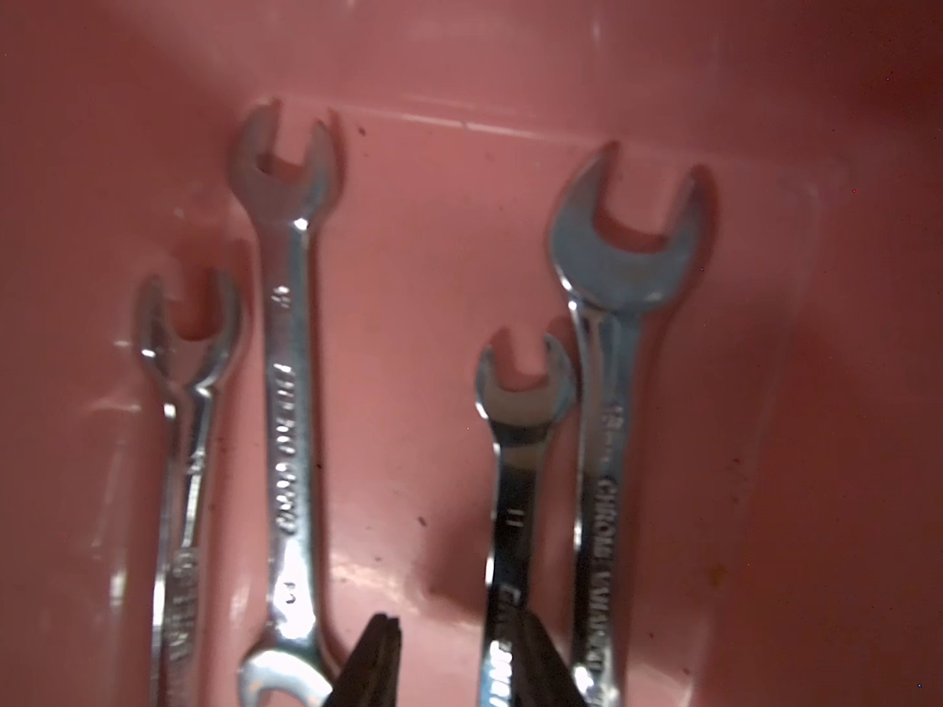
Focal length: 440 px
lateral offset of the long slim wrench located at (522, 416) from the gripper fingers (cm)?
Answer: Right: 1.8 cm.
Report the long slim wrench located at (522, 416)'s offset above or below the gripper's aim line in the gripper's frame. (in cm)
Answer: Up: 3.6 cm.
